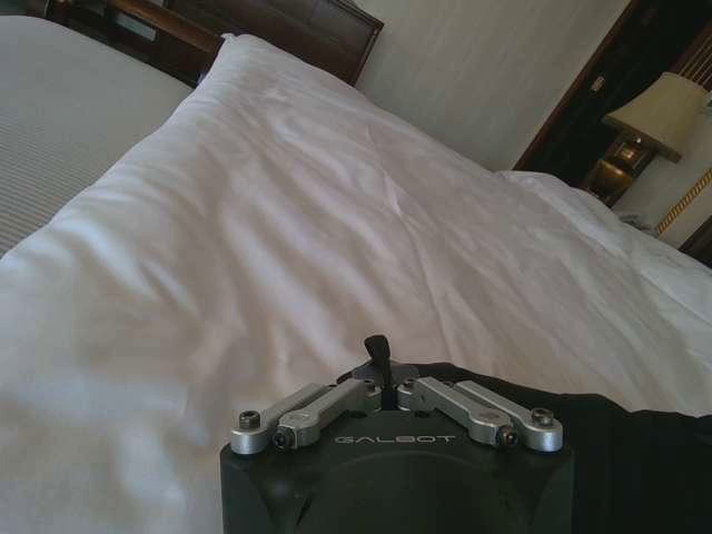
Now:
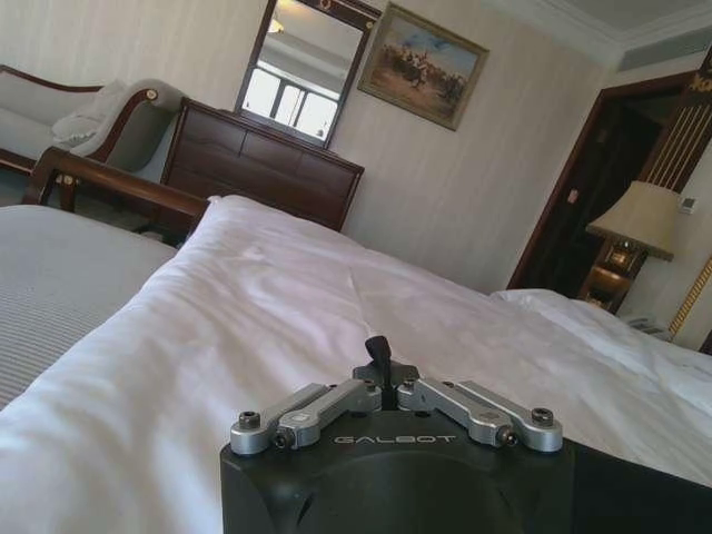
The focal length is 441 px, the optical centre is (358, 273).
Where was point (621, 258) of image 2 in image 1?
[629, 154]
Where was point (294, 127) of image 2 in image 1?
out of view
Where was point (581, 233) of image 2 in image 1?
[596, 123]
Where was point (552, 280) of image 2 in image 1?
[556, 171]
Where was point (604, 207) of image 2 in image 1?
[627, 98]
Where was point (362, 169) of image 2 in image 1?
[381, 25]
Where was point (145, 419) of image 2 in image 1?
[210, 206]
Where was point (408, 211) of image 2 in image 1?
[423, 79]
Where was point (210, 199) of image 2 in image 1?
[224, 36]
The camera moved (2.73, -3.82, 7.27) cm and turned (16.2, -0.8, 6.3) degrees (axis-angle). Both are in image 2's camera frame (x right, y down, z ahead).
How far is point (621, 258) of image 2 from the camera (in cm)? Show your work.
Match in image 1: (629, 154)
Lens distortion: small
With the camera's turn undone = (629, 154) rotated by (-16.2, 0.8, -6.3) degrees = (618, 253)
Disparity in y = 253 - 258 = -5 px, too small to triangulate
Estimated depth: about 232.0 cm
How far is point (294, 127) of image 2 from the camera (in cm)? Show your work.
Match in image 1: out of view, so can't triangulate
Estimated depth: about 308.5 cm
